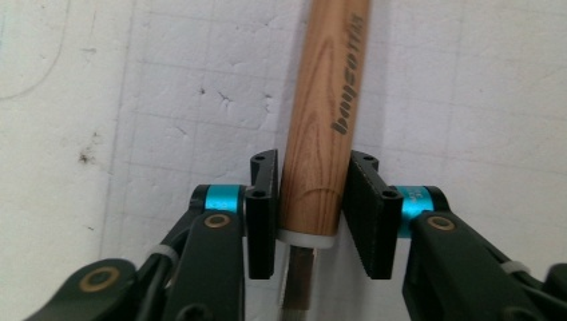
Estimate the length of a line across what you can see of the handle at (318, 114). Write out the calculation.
Actual size ≈ 1.8 cm
Edge pixels: (293, 110), (355, 120)
Size in the image = √((355 - 293)² + (120 - 110)²) = 63 px
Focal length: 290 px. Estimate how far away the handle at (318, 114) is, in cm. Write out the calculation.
Distance from the camera = focal length · actual size / size in the image = 290 · 1.8 / 63 = 8.3 cm
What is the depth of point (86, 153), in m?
0.11
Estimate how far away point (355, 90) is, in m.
0.08
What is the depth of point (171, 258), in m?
0.07
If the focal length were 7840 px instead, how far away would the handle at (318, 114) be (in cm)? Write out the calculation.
Distance from the camera = focal length · actual size / size in the image = 7840 · 1.8 / 63 = 224.0 cm
